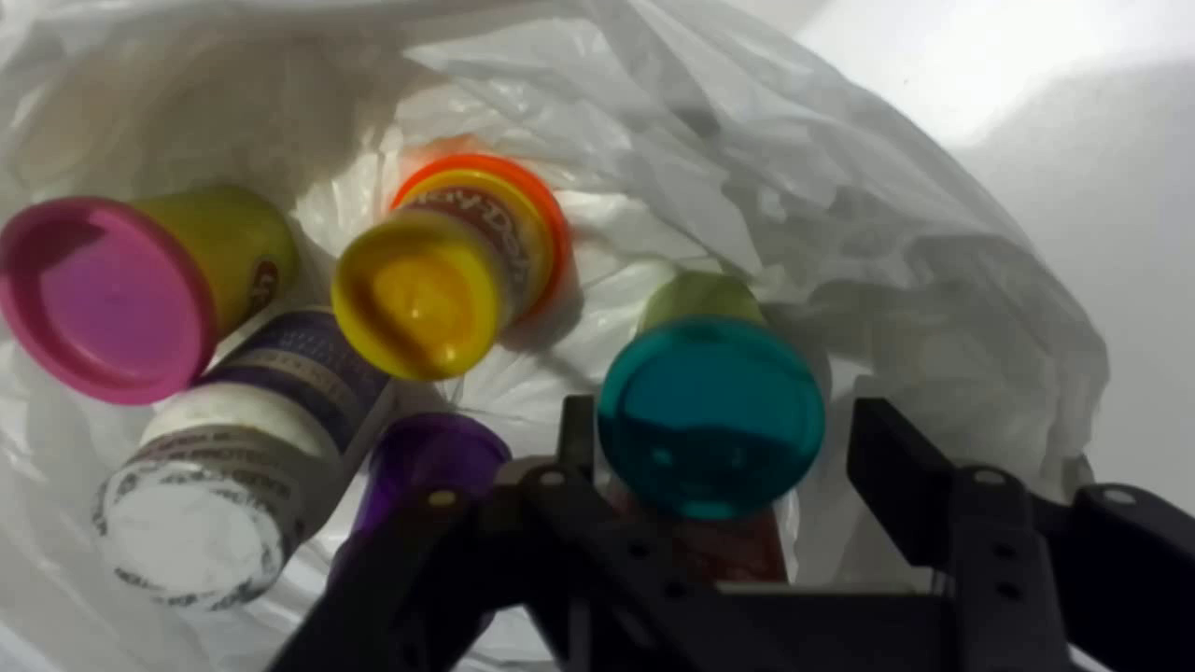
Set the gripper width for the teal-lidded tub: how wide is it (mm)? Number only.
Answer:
49
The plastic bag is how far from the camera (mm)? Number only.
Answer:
132
